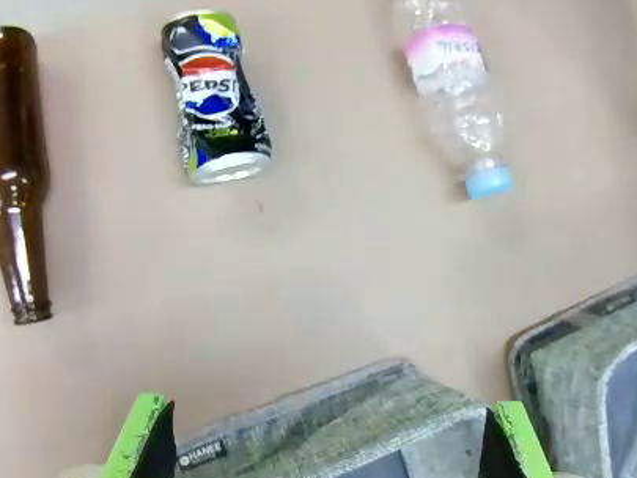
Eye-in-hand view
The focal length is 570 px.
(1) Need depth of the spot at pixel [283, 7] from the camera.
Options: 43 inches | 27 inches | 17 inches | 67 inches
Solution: 17 inches
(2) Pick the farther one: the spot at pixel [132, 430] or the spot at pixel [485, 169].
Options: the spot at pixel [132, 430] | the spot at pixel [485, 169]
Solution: the spot at pixel [485, 169]
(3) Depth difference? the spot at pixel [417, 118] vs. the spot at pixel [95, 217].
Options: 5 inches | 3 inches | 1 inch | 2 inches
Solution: 3 inches
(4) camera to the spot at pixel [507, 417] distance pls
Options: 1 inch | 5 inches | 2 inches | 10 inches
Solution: 5 inches
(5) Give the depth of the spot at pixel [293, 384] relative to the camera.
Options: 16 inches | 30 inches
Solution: 16 inches
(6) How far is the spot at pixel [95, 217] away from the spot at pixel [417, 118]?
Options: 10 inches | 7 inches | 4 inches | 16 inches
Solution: 10 inches
